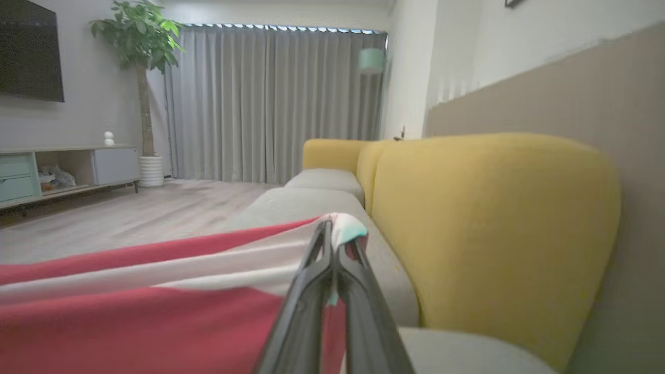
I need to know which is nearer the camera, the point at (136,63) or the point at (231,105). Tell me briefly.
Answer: The point at (136,63) is closer.
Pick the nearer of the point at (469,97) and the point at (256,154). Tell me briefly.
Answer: The point at (469,97) is nearer.
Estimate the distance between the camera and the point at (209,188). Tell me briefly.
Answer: The depth is 313 cm.
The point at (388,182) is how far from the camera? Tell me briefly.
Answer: Close to 113 cm.
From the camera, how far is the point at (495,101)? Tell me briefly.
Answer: Approximately 90 cm.
